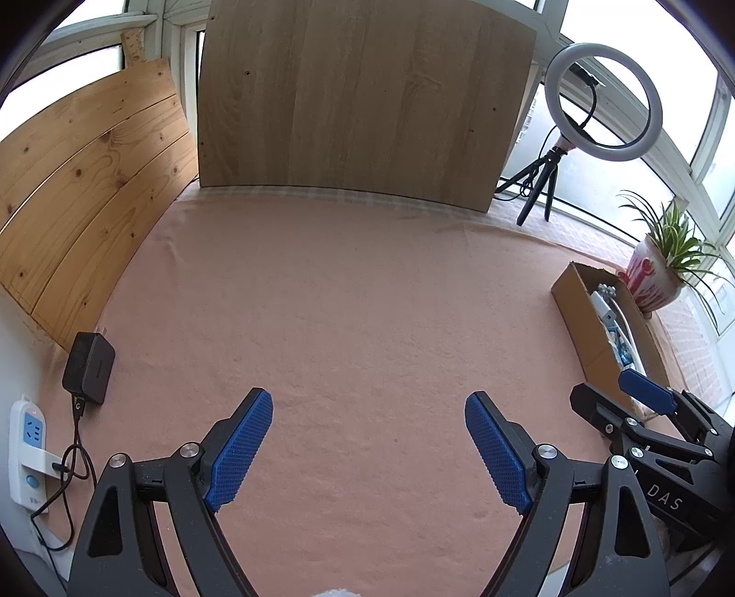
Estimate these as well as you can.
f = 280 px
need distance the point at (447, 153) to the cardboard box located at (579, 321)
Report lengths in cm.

Measured in 3D, the distance from the point at (447, 153) to the cardboard box located at (579, 321) is 35.0 cm.

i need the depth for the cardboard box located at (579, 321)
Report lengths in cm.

Looking through the camera, the cardboard box located at (579, 321) is about 32.2 cm away.

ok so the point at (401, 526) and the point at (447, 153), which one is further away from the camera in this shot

For the point at (401, 526) versus the point at (447, 153), the deeper object is the point at (447, 153).

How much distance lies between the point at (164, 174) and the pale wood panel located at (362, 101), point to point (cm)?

The segment joining the point at (164, 174) and the pale wood panel located at (362, 101) has a length of 35.2 cm.

